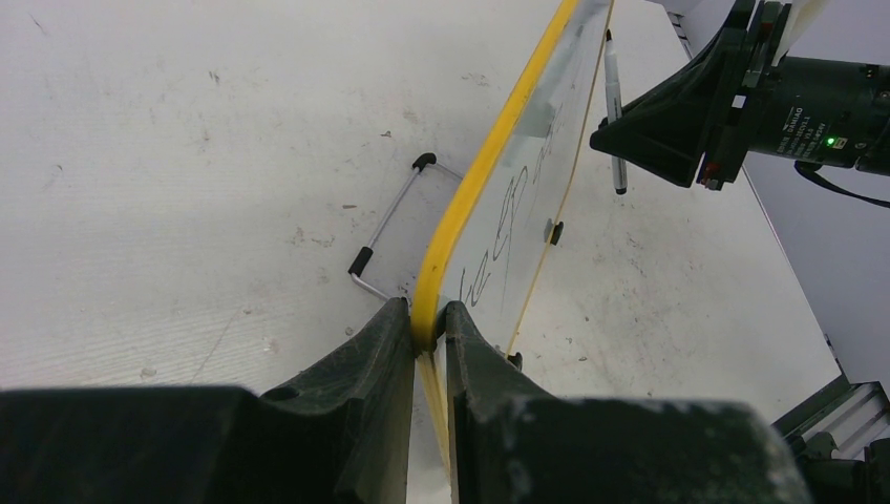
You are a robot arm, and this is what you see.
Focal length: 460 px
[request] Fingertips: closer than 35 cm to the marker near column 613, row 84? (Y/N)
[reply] Y
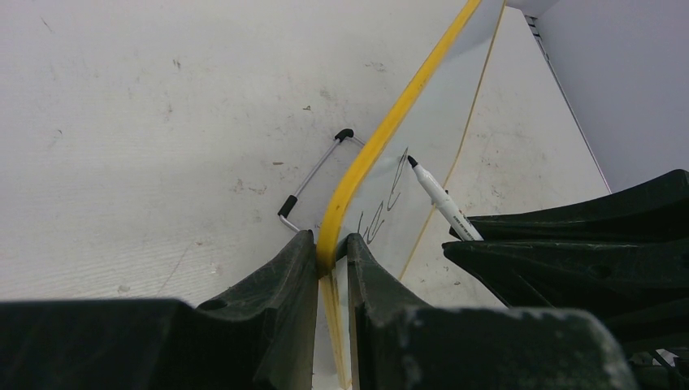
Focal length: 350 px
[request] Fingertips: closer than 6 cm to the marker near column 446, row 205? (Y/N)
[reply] N
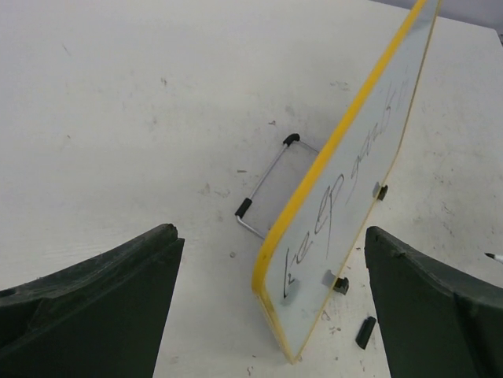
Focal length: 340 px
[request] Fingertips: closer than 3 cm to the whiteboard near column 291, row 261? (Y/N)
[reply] N
